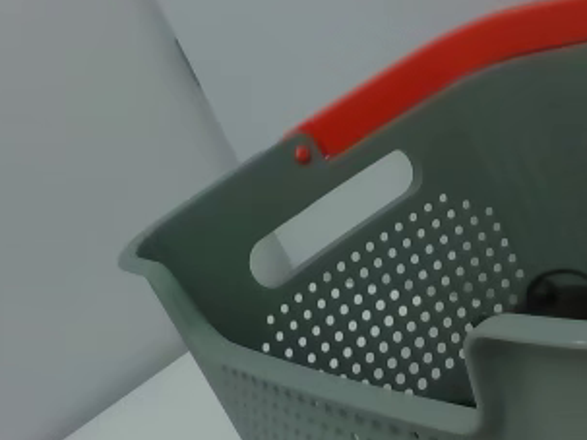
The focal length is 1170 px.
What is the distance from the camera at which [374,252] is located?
0.64m

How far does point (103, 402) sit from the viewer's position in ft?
3.15

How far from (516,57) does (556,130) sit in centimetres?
4.4

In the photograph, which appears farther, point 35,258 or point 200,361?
point 35,258

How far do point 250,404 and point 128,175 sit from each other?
19.18 inches

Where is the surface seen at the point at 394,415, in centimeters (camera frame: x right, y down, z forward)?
(3.1, 6.1, 36.9)

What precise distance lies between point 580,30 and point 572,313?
5.53 inches

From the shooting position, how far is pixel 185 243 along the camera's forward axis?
575 mm

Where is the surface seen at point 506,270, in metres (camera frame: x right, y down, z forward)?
(0.118, 0.028, 0.666)

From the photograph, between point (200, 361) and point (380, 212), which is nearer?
point (200, 361)

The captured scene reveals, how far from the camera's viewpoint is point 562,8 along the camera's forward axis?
593 mm

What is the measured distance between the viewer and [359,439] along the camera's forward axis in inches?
16.46

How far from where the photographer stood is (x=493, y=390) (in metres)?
0.32

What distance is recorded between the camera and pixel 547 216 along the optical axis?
65.7 cm

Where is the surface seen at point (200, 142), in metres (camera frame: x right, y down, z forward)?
(-0.079, -0.066, 0.989)

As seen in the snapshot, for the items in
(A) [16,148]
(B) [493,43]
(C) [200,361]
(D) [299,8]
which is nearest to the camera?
(C) [200,361]

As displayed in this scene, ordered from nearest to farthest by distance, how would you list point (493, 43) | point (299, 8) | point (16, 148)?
point (493, 43) < point (299, 8) < point (16, 148)

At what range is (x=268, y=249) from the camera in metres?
1.02

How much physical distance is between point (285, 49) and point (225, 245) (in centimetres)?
29.5

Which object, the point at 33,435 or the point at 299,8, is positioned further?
the point at 33,435

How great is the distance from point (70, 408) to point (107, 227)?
0.15 metres

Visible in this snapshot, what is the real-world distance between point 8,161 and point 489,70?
432mm

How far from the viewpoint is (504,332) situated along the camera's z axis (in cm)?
29.9
